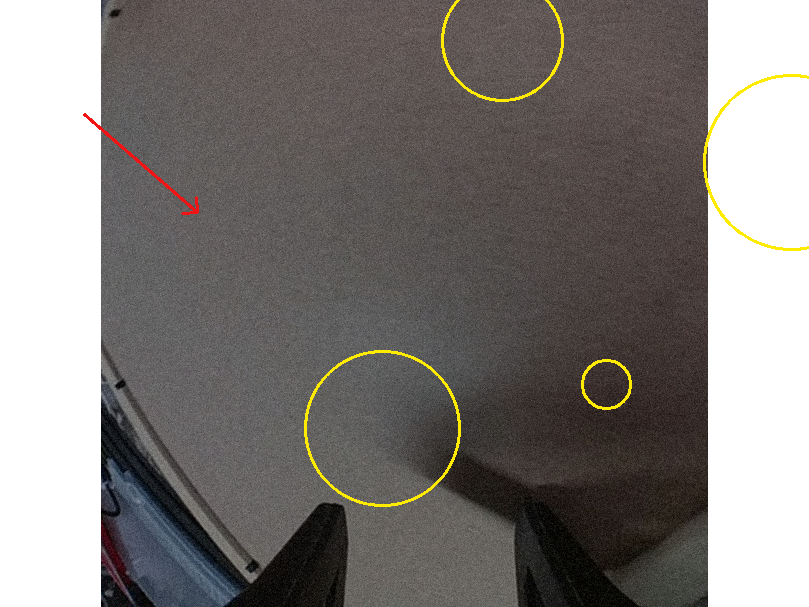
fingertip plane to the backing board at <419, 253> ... 4 cm
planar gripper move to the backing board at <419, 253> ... left by 0 cm, up by 5 cm
